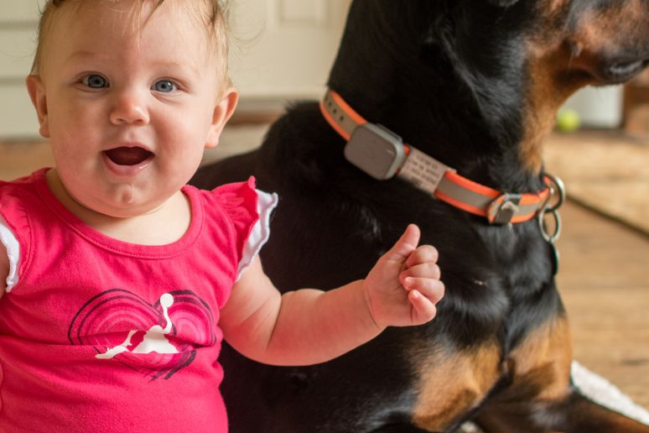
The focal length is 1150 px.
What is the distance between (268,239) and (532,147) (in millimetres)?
375

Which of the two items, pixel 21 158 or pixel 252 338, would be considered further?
pixel 21 158

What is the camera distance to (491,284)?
1464 mm

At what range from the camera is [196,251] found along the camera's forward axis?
1.18 meters

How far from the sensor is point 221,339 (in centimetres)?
127

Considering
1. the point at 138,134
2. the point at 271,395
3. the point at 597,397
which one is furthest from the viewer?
the point at 597,397

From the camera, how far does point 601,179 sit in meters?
4.40

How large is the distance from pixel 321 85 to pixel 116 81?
513cm

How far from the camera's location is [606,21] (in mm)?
1645

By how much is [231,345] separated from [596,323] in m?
1.42

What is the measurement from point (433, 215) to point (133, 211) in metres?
0.47

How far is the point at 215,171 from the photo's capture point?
1.65 m

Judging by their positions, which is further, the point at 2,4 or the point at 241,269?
the point at 2,4

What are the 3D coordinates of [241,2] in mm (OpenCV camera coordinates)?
(-405, -1041, 5613)

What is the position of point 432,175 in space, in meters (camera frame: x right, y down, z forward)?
(0.13, -0.05, 1.47)

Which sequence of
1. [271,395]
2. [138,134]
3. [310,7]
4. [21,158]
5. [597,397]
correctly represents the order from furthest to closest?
[310,7], [21,158], [597,397], [271,395], [138,134]

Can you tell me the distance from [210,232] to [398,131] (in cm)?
37

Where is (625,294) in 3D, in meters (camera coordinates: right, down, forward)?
(0.68, 0.18, 2.79)

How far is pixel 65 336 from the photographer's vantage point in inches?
43.4

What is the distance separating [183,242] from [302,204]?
14.0 inches

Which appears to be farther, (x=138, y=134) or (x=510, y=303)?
(x=510, y=303)

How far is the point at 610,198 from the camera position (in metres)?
3.99

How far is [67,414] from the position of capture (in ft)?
3.61
